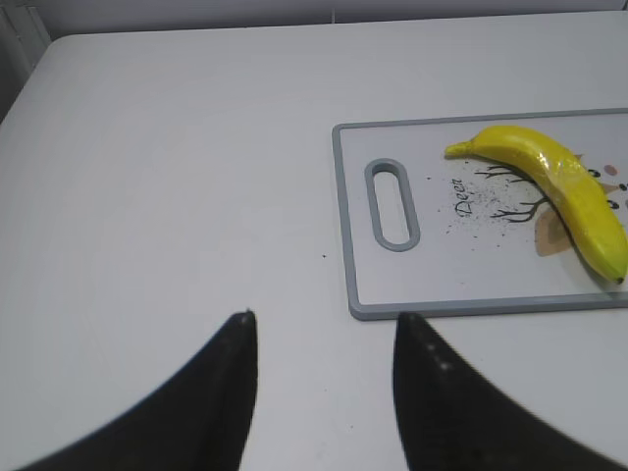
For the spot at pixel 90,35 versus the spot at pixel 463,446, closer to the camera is the spot at pixel 463,446.
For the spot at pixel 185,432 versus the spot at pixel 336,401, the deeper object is the spot at pixel 336,401.
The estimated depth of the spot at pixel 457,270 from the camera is 391 millimeters.
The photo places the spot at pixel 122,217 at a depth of 446 millimeters.
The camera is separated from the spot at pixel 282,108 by 540 millimeters.
